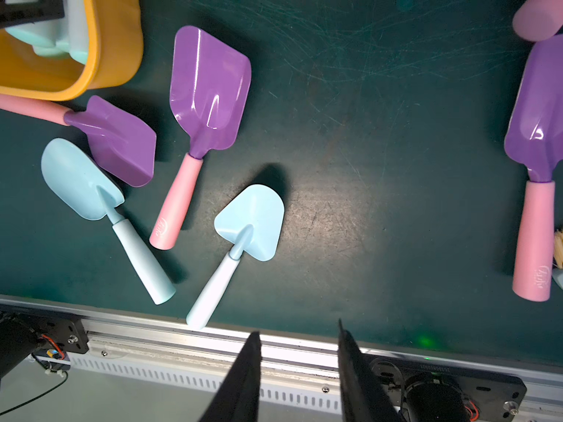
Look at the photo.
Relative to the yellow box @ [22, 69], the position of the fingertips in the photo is lower.
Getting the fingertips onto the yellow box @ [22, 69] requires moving 23 centimeters left, 9 centimeters up and 17 centimeters forward.
